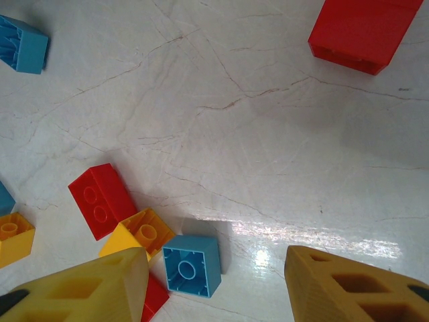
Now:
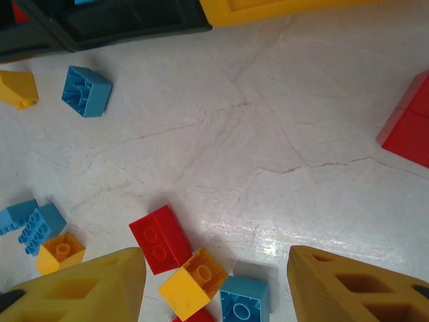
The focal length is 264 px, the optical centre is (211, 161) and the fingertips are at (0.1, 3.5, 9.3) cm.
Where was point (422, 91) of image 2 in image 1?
out of view
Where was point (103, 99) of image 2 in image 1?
[40, 53]
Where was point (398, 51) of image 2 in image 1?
out of view
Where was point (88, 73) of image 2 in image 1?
[22, 25]
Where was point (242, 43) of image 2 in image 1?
out of view
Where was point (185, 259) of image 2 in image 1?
[126, 217]
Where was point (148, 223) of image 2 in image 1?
[87, 182]
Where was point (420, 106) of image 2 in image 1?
out of view
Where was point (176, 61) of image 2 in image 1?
[110, 2]
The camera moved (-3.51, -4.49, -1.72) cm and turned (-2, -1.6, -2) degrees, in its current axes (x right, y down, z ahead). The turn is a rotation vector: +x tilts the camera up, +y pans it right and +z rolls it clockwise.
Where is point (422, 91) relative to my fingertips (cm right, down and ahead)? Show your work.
Same point in image 1: out of view, so can't triangulate
Depth: about 11.2 cm
Right of the camera: about 9.1 cm
Down from the camera: about -3.0 cm
Offset = (right, down, depth) - fingertips = (9.1, -3.0, 11.2) - (0.1, 3.5, 9.3) = (9.0, -6.5, 1.9) cm
Between the fingers? no
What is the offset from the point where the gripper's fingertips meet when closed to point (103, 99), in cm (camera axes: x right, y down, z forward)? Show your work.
Same point in image 1: (40, 53)
Lens distortion: small
With the camera's turn undone = (40, 53) rotated by (2, 1.6, 2) degrees = (52, 38)
Disparity in y = 38 - 99 = -61 px
Pixels from centre = 38 - 161 = -123 px
Depth = (focal length * move down - pixels from centre * move ahead) / disparity = (264 * (-4.49) - (-123) * (-1.72)) / (-61) = (-1185.36 - 211.56) / (-61) = -1396.92 / (-61) = 22.9 cm
Right of the camera = (x - centre x) * depth / focal length = (103 - 211) * 22.9 / 264 = -9.4 cm
Down from the camera = (y - centre y) * depth / focal length = (99 - 161) * 22.9 / 264 = -5.4 cm
Offset = (right, down, depth) - fingertips = (-9.4, -5.4, 22.9) - (0.1, 3.5, 9.3) = (-9.5, -8.9, 13.6) cm
Between the fingers? no
